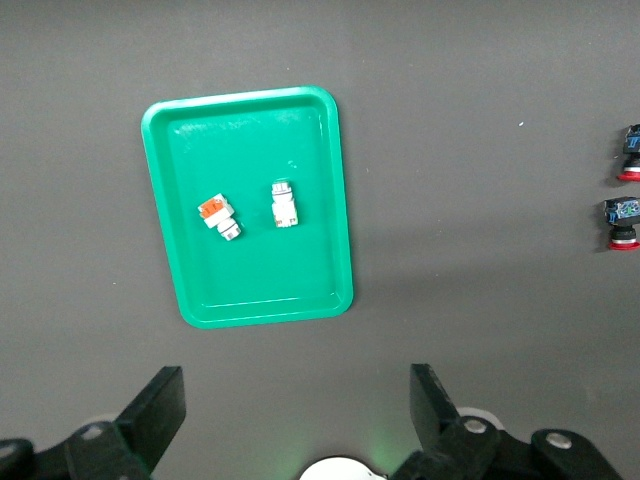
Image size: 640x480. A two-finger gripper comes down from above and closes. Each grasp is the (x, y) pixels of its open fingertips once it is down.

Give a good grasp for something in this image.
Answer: [[208, 195], [239, 237]]

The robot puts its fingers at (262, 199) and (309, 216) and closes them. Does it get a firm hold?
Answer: Yes

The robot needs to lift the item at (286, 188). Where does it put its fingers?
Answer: [[266, 205], [302, 199]]

